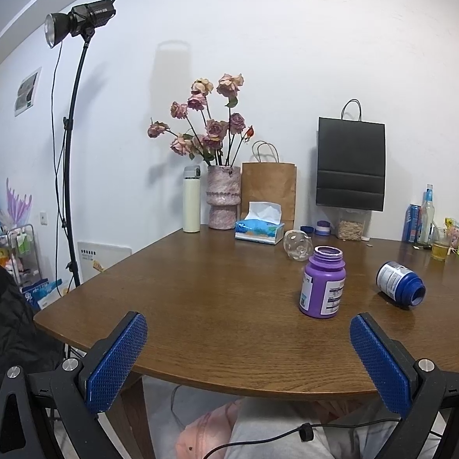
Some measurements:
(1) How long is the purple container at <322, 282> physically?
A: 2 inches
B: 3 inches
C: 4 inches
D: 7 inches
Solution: C
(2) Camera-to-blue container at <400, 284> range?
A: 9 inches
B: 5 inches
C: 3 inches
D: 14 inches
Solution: D
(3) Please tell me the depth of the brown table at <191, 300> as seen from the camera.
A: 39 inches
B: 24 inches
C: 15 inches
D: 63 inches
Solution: C
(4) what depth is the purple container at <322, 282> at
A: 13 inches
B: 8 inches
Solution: A
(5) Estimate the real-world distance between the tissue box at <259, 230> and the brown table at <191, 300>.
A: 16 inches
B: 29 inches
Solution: A
